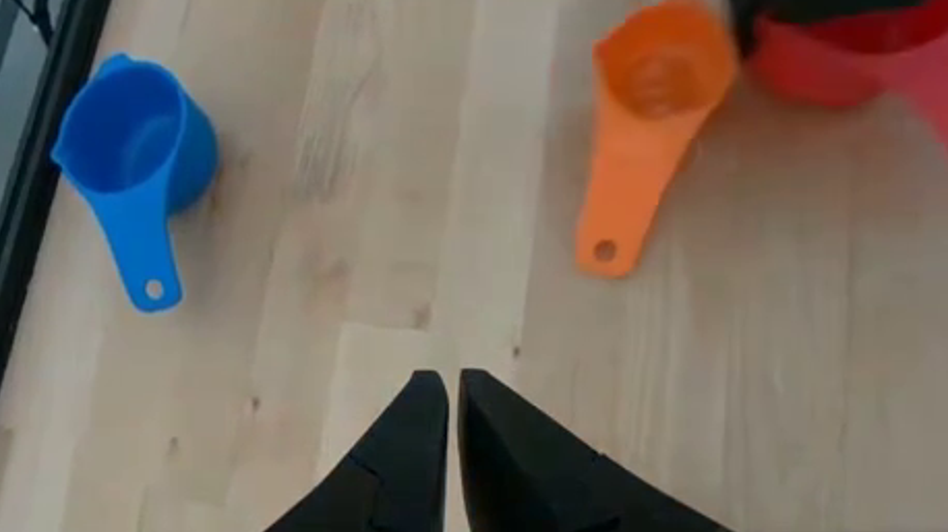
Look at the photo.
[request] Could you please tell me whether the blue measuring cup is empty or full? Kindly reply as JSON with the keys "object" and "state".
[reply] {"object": "blue measuring cup", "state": "empty"}
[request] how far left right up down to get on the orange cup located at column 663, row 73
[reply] 4.1 inches right, then 1.7 inches up
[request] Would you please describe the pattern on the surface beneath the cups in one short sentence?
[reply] The surface has a pale wood grain with a few small dark knots.
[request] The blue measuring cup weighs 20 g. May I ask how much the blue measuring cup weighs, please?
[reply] It weighs 20 g.
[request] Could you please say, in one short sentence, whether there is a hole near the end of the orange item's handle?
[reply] Yes, there is a round hole near the end of the orange handle.
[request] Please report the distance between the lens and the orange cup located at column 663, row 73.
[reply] 11.5 inches
